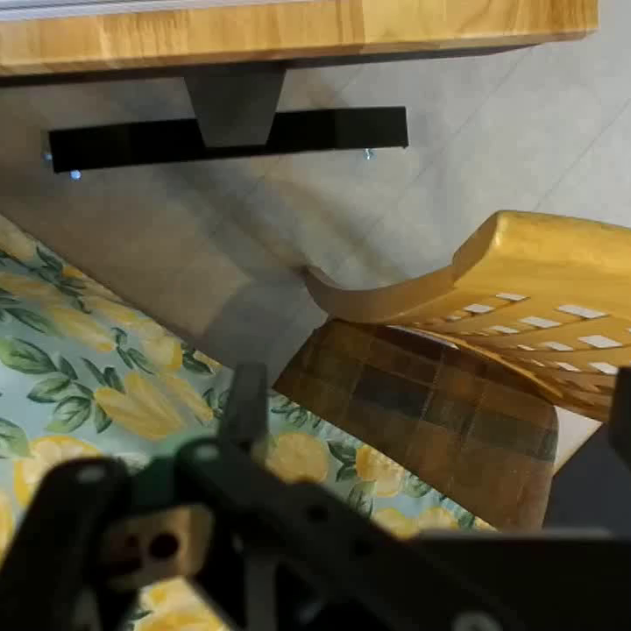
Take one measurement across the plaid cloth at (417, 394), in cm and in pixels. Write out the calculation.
Physical span ≈ 40.4 cm
Endpoints: (315, 331), (550, 478)
Span in the image = sqrt((550 - 315)^2 + (478 - 331)^2) = 277 px
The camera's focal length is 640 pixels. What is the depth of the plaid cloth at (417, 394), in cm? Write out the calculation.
Depth = focal length * physical span / span in the image = 640 * 40.4 / 277 = 93.3 cm
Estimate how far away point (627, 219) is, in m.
1.38
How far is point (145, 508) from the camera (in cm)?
11.0
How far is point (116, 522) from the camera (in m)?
0.10
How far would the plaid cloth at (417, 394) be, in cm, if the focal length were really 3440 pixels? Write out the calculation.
Depth = focal length * physical span / span in the image = 3440 * 40.4 / 277 = 501.7 cm
